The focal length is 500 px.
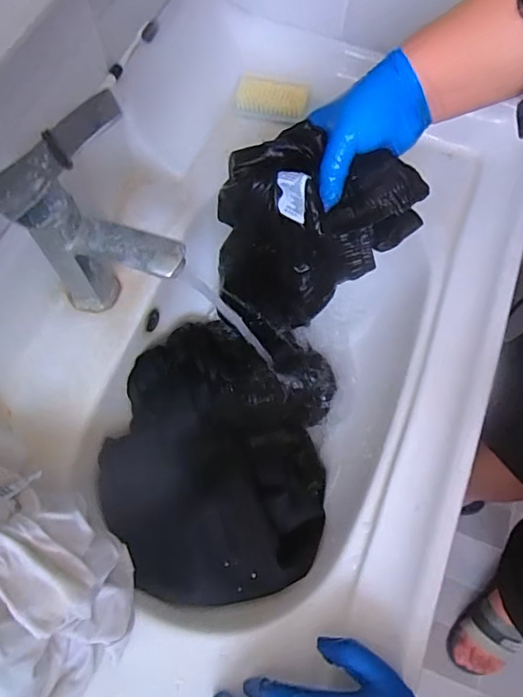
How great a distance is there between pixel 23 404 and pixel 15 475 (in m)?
0.08

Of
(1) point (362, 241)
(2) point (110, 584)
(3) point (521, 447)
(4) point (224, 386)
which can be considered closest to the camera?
(2) point (110, 584)

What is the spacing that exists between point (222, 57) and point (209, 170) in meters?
0.16

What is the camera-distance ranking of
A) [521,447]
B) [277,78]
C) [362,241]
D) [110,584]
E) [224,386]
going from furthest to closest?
[521,447]
[277,78]
[224,386]
[362,241]
[110,584]

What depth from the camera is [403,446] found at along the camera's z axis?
50.5 centimetres

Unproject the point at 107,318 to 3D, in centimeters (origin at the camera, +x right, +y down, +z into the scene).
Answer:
(-17.0, -3.3, 55.0)

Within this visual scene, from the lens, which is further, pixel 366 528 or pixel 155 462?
pixel 155 462

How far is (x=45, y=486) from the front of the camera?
1.501 feet

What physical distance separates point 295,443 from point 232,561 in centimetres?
15.7

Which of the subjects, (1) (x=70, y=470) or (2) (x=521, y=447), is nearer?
(1) (x=70, y=470)

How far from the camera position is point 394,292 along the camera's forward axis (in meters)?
0.64

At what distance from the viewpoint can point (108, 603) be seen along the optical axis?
425 millimetres

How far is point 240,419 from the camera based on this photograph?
59.0cm

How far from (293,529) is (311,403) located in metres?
0.16

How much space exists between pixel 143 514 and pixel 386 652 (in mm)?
256

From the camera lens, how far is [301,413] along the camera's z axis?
0.60m

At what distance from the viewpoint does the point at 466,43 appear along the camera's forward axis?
0.38m

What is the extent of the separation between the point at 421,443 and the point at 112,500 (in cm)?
31.5

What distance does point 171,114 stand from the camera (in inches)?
24.49

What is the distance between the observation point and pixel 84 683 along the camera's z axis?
1.343 feet

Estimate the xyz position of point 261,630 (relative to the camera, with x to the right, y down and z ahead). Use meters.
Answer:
(0.000, 0.255, 0.452)

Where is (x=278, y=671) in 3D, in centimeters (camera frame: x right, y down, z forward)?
(1.5, 28.7, 44.2)
